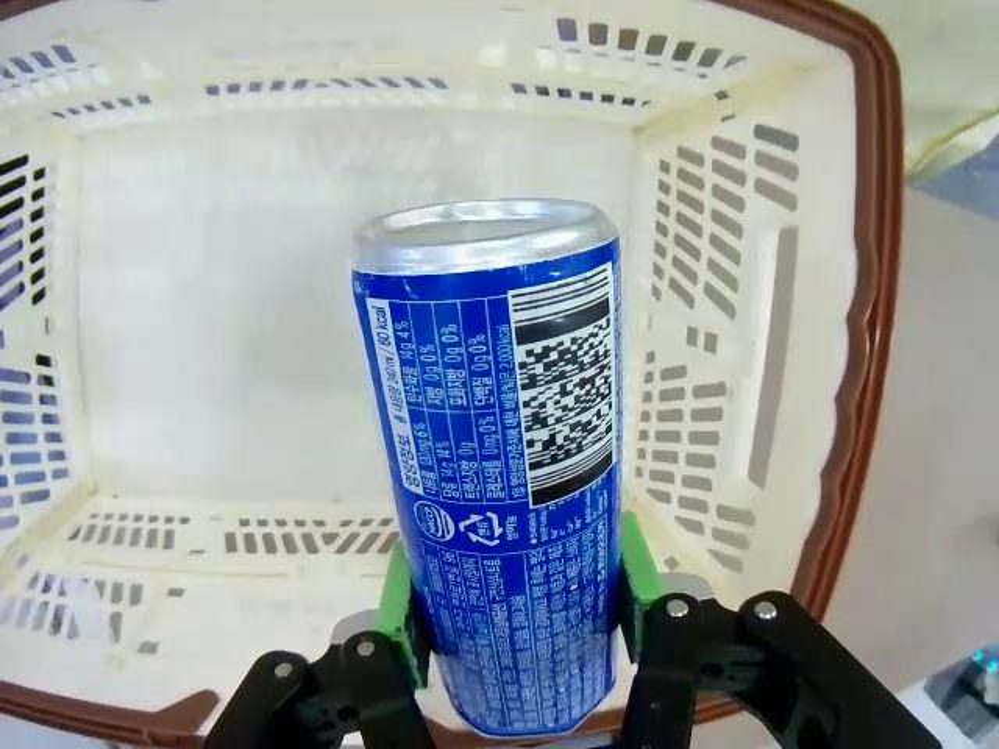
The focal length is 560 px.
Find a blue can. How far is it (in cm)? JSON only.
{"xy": [490, 467], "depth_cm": 9.6}
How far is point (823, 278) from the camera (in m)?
0.173
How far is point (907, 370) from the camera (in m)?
0.417
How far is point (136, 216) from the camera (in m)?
0.273
